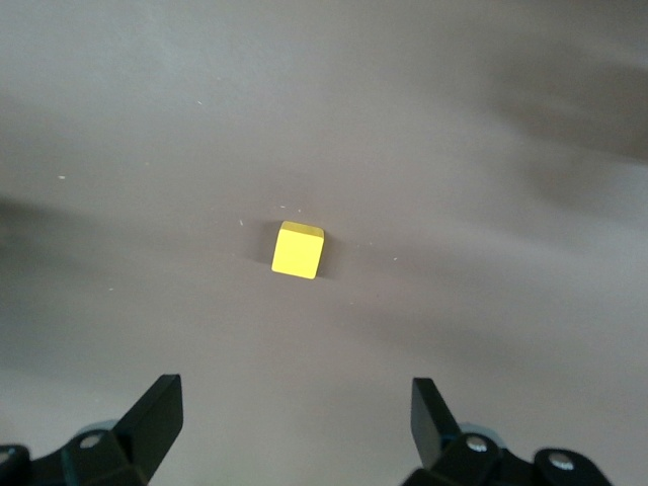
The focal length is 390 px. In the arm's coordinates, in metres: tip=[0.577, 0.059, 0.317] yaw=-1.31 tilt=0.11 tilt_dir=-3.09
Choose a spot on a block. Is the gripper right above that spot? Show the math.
Block: pixel (299, 250)
Spot straight below the gripper: (319, 244)
Error right in the image: about -0.022 m
Error up in the image: about -0.006 m
Image right, in the arm's axes = (cos(yaw), sin(yaw)) = (cos(-1.31), sin(-1.31)) = (0.258, -0.966)
Image up, in the arm's axes = (-sin(yaw), cos(yaw)) = (0.966, 0.258)
Move = error right * image right + error up * image up = -0.022 * (0.258, -0.966) + (-0.006) * (0.966, 0.258) = (-0.011, 0.020) m
New position = tip + move = (0.577, 0.059) + (-0.011, 0.020) = (0.566, 0.079) m
Distance to move = sqrt((-0.011)^2 + 0.020^2) = 0.023 m
Lined up (within 0.02 m)? 0.023 >= 0.02, so no
